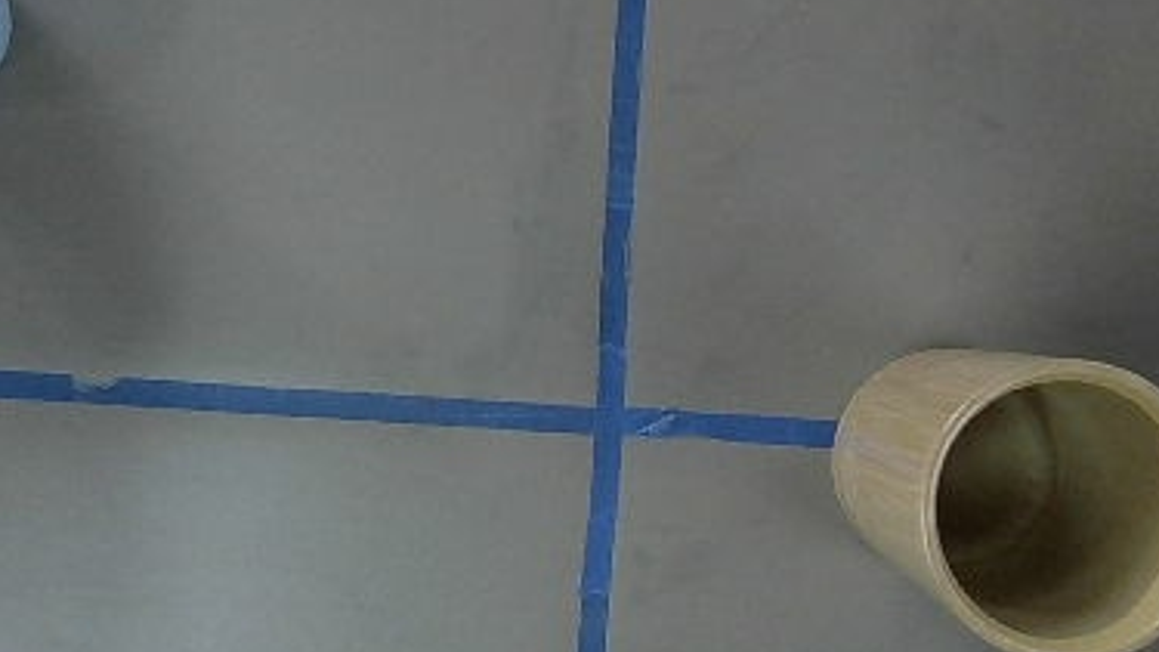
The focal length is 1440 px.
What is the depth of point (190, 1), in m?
0.51
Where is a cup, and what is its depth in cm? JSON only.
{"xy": [1043, 489], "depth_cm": 49.9}
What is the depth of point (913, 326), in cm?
51.3
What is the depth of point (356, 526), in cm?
51.3
